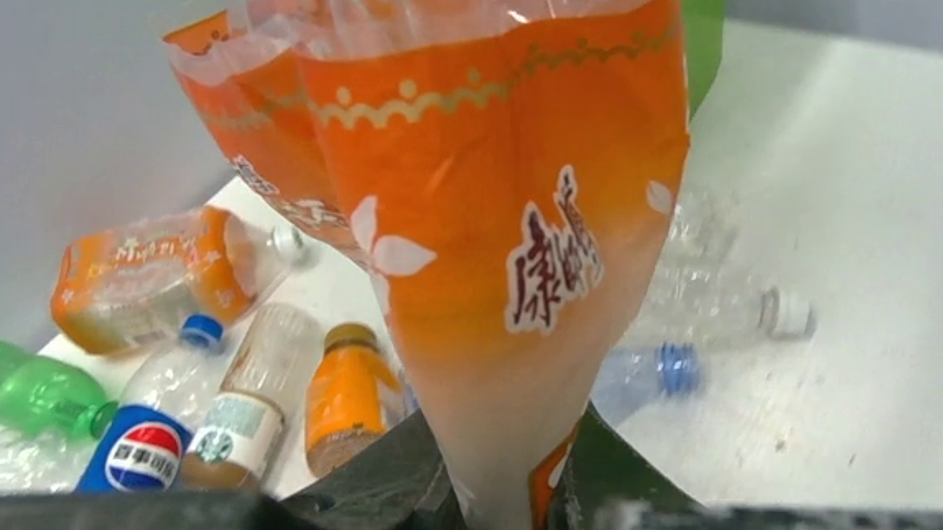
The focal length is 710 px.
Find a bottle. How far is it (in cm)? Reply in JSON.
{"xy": [255, 404], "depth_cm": 49.4}
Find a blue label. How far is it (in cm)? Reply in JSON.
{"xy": [135, 463], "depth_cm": 47.7}
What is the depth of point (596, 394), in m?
0.476
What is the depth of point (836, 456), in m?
0.438
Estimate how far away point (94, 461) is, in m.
0.477
